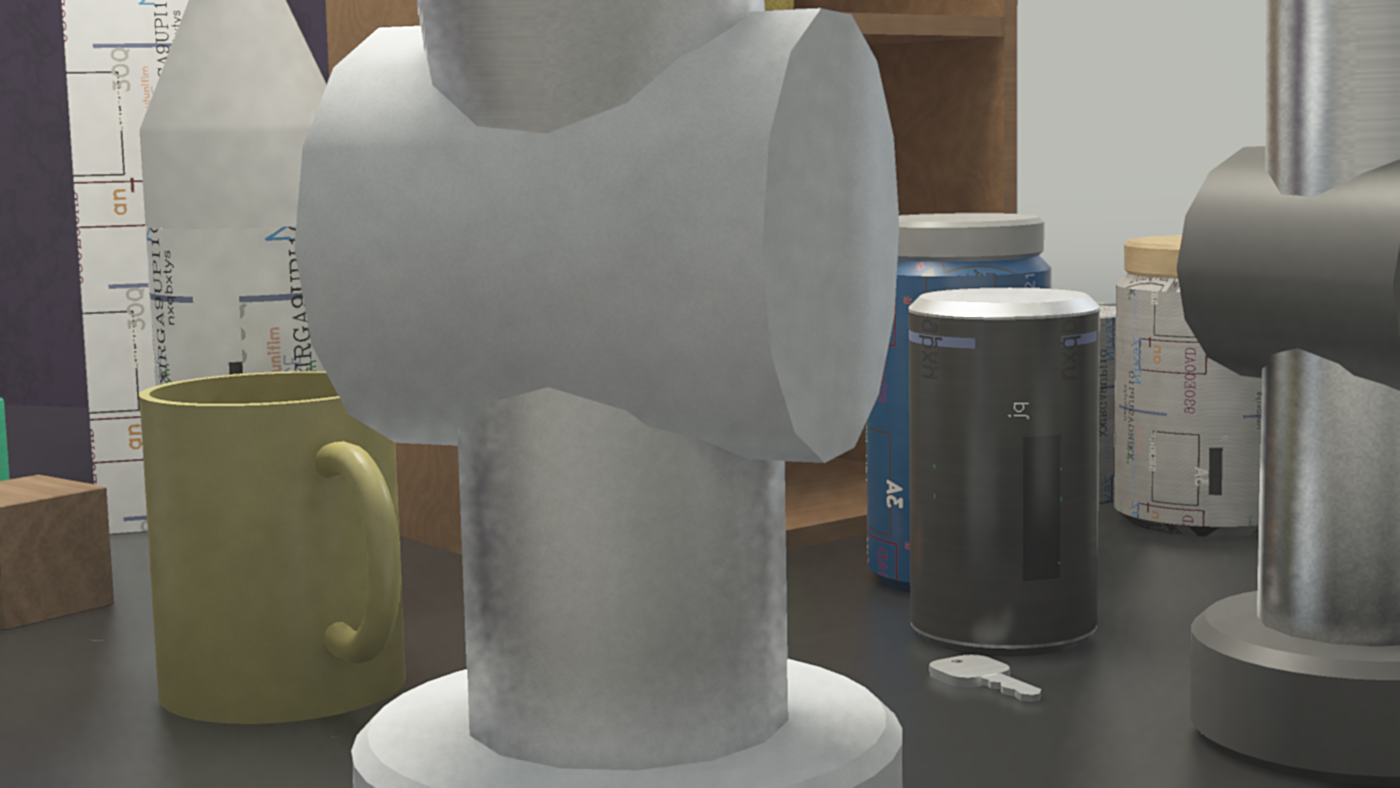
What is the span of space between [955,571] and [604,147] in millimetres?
289

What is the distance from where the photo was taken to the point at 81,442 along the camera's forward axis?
3.794 ft

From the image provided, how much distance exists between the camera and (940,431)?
25.56 inches

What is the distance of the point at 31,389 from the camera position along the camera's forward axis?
13.613 ft

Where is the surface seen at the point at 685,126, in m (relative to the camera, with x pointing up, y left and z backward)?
(0.057, 0.003, -0.405)

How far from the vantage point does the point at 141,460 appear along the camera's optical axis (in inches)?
34.79

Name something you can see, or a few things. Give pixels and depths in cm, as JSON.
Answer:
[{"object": "can", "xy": [1004, 469], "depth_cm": 64.0}, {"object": "mug", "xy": [270, 550], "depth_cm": 58.9}]

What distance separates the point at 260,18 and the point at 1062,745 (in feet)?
1.261

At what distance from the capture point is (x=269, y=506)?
23.11 inches

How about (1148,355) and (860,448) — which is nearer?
(1148,355)

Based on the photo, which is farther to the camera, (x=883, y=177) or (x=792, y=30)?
(x=883, y=177)

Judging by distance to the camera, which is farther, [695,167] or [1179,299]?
[1179,299]

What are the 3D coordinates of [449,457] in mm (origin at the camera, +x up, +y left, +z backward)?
(-28, 109, -828)

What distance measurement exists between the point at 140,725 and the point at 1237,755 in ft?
1.097

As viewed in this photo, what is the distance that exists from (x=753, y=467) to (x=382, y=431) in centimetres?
9.5

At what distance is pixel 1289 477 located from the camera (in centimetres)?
53.8

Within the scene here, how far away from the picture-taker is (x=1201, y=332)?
22.00 inches

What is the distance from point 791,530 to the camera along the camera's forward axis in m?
0.824
